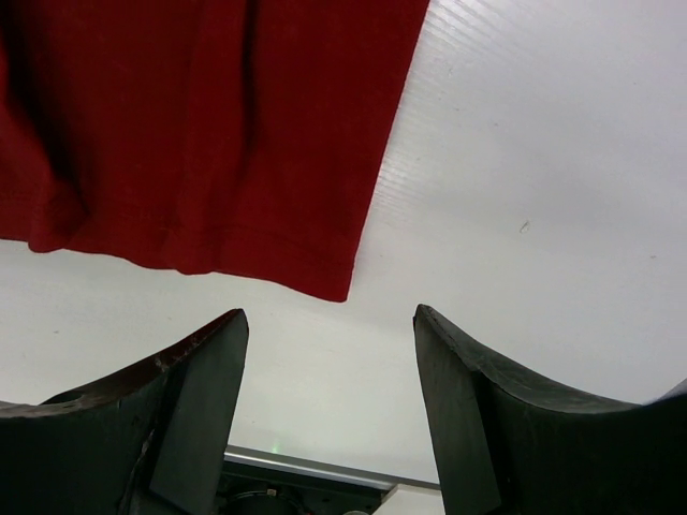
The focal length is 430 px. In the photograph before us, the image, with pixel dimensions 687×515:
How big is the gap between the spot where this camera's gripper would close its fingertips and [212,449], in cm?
5.8

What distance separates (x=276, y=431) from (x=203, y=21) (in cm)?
26.9

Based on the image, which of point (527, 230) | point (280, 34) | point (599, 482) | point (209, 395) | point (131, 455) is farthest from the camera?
point (527, 230)

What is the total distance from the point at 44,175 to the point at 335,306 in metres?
0.155

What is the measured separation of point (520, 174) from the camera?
0.681 feet

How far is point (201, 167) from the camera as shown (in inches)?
7.38

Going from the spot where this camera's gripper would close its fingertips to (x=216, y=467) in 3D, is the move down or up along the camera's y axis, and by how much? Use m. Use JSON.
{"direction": "down", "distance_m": 0.036}

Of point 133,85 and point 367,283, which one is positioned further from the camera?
point 367,283

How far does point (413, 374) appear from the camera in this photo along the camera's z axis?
28.9 cm

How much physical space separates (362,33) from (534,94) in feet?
0.266

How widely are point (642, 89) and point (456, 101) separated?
0.084 meters

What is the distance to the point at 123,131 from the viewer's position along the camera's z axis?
7.01 inches

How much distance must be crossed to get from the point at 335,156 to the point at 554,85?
0.100 m

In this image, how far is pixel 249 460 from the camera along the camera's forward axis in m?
0.341

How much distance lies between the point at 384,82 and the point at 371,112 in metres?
0.013

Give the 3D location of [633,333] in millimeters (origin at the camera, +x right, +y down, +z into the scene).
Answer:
(192, 48, 280)

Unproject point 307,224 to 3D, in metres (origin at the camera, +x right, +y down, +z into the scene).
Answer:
(-0.019, -0.018, 0.212)

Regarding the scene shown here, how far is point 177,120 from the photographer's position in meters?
0.179

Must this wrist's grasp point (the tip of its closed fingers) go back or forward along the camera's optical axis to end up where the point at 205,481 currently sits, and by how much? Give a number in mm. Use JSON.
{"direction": "back", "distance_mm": 46}

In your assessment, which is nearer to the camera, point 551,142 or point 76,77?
point 76,77

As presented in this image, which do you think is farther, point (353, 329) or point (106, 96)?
point (353, 329)

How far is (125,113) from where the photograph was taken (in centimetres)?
17.4

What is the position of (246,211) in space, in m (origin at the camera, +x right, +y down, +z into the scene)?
(-0.048, -0.024, 0.206)

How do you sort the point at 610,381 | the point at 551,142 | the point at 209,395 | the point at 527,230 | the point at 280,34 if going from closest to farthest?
1. the point at 209,395
2. the point at 280,34
3. the point at 551,142
4. the point at 527,230
5. the point at 610,381

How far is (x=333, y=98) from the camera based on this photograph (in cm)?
17.9

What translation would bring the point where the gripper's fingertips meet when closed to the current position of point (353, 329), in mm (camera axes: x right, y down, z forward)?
(10, 23, 112)

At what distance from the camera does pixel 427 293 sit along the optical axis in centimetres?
24.8
